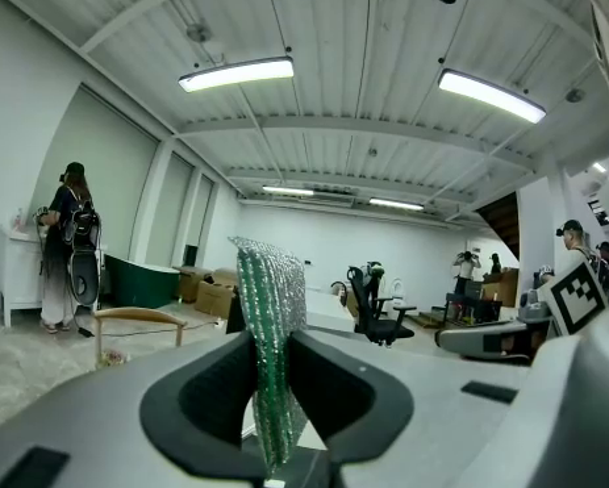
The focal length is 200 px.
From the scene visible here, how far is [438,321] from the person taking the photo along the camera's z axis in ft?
13.560

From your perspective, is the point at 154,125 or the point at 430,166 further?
the point at 430,166

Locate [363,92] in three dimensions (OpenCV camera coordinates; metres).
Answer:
(0.718, -1.673, 1.892)

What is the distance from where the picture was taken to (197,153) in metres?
3.186

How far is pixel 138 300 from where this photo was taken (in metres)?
1.905

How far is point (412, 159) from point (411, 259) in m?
2.844

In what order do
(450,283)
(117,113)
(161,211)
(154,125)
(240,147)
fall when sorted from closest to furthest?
(117,113), (154,125), (161,211), (240,147), (450,283)

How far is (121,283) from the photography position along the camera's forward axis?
177.6 centimetres

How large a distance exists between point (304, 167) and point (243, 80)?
256.8 cm

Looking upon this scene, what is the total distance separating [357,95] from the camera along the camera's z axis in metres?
1.959

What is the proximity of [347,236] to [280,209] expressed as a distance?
1.892 meters

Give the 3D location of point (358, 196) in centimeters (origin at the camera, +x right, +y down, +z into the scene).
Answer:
(131.5, -113.1, 472.2)

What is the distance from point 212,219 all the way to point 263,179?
4.959 feet

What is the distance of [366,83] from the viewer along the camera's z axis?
1.761 m

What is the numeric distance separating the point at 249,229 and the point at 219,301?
9.421ft

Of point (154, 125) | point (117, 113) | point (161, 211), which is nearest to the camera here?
point (117, 113)

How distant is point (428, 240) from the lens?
508.6cm

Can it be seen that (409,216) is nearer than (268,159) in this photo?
No

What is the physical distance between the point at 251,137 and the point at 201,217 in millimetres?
2262

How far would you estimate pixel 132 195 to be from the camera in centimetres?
222.6

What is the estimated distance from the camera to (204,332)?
2.087 metres

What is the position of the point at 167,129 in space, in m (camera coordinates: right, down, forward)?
(-2.198, -1.915, 2.497)

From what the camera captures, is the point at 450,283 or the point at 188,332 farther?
the point at 450,283
